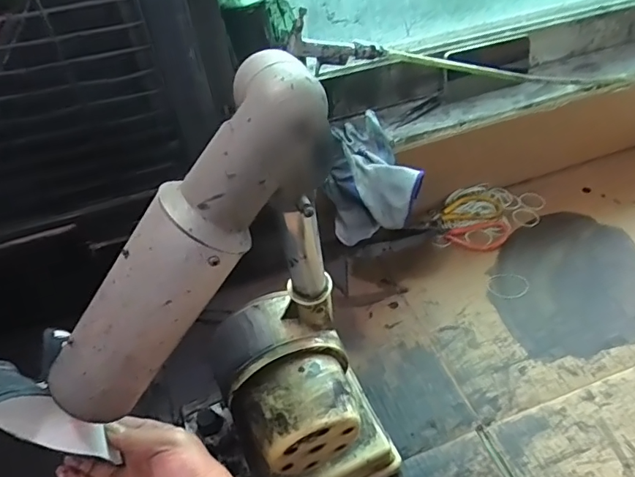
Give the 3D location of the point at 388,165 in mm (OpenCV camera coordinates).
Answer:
(91, -93, 631)

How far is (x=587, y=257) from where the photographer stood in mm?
761

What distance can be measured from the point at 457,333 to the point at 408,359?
0.08 metres

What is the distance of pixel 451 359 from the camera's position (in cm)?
65.4

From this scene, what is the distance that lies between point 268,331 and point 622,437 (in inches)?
16.96

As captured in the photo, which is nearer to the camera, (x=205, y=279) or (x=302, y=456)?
(x=205, y=279)

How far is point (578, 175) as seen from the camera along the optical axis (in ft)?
2.88

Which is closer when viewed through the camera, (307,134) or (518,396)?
(307,134)

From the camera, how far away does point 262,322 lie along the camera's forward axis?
18.26 inches

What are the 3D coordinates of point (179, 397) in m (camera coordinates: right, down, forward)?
(-0.179, 0.207, 0.642)

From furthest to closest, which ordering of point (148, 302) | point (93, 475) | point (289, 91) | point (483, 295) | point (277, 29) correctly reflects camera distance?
point (483, 295)
point (277, 29)
point (93, 475)
point (148, 302)
point (289, 91)

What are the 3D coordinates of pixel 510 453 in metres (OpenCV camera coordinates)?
(0.220, 0.245, 0.563)

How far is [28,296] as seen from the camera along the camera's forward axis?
2.599 ft

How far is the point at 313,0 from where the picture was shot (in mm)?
700

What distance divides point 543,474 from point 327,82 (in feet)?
1.93

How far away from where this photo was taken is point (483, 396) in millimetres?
614

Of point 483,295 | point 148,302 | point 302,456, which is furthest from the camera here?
point 483,295

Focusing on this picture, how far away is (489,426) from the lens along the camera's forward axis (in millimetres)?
587

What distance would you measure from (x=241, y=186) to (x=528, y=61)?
2.459ft

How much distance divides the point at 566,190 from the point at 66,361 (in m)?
0.84

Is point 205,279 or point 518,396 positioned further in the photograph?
point 518,396

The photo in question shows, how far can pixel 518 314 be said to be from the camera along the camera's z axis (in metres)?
0.70

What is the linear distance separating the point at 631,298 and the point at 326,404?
50.8 centimetres
